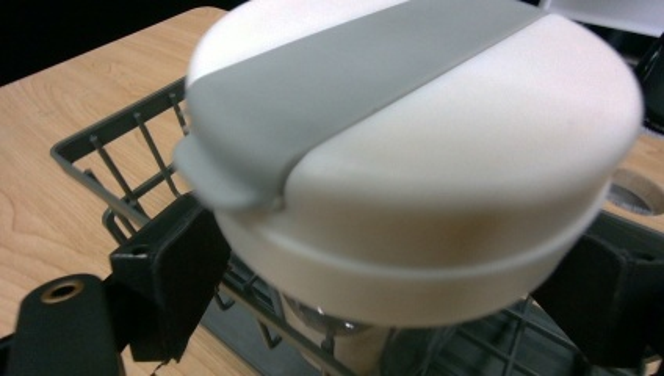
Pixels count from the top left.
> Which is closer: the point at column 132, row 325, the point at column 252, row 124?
point at column 252, row 124
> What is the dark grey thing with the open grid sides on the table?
It looks like a wire-style basket or rack.
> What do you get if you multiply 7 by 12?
84
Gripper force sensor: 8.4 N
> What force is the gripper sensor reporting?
8.4 N
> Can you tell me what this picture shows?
A black gripper has its fingers around a round white lid with a grey band, above a dark grey grid-sided basket on a light wood surface.
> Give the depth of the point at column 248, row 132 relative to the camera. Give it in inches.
1.6
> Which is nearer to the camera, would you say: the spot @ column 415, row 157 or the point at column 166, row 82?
spot @ column 415, row 157
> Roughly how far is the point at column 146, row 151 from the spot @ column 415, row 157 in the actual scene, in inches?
11.4
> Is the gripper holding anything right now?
Yes, it appears to be holding a container by its round white lid with a grey band.
